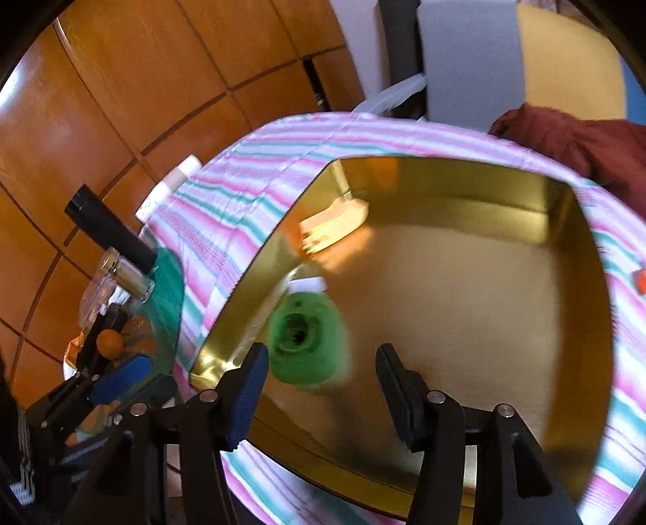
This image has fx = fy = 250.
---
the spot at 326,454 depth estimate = 0.143 metres
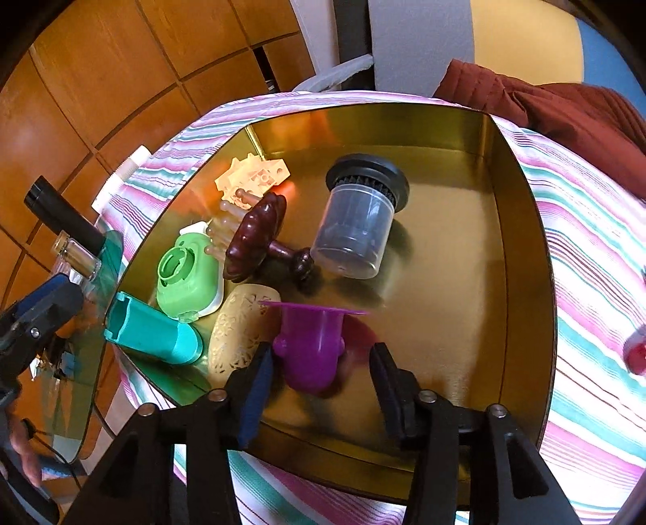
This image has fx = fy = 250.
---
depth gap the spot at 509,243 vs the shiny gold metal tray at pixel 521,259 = 0.022 metres
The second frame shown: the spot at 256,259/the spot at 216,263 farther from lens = the spot at 216,263
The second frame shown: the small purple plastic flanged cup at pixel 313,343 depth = 0.108 metres
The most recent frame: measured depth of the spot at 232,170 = 0.230 metres
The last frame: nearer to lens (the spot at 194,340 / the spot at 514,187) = the spot at 514,187
